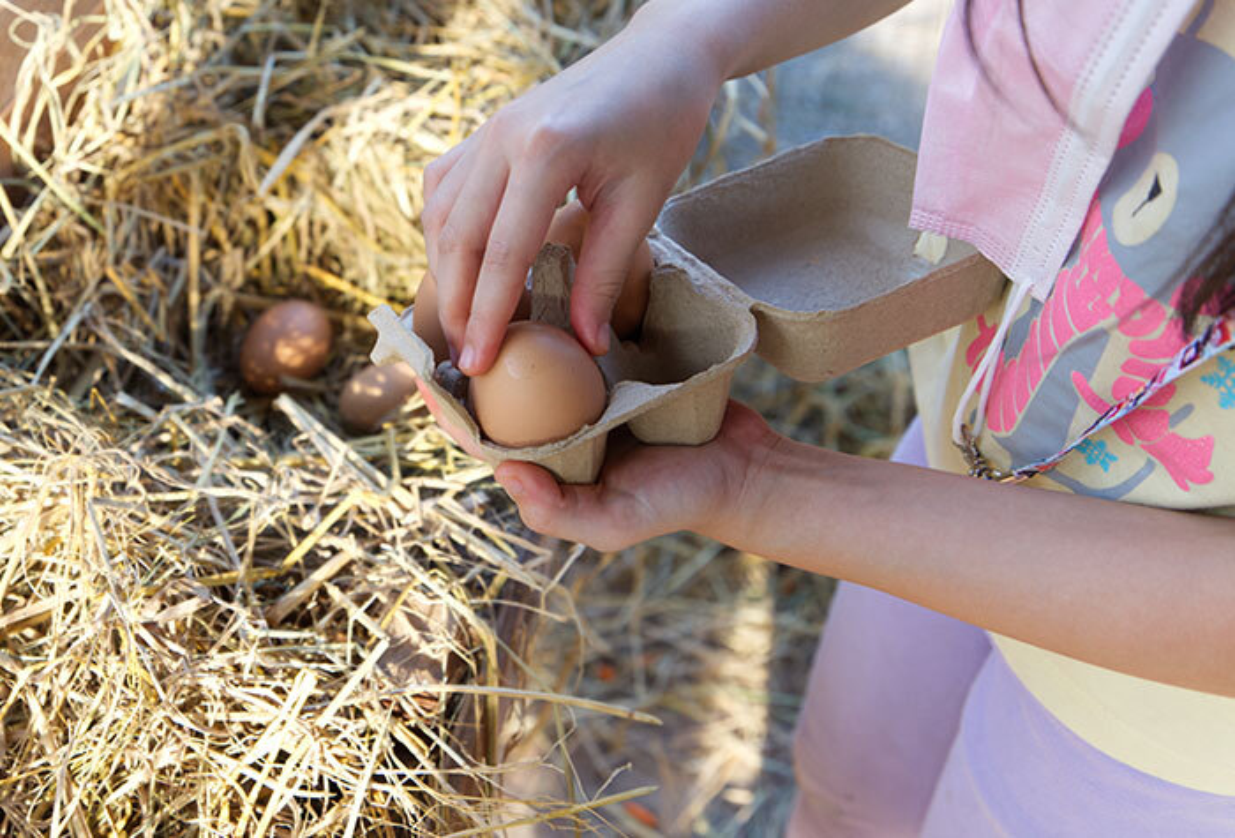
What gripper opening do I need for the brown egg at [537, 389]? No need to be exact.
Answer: 0.04 m
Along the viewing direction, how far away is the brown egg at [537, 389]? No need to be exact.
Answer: 0.46 m
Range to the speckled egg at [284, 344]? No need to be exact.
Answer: 0.71 m
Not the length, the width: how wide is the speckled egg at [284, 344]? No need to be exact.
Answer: 0.04 m
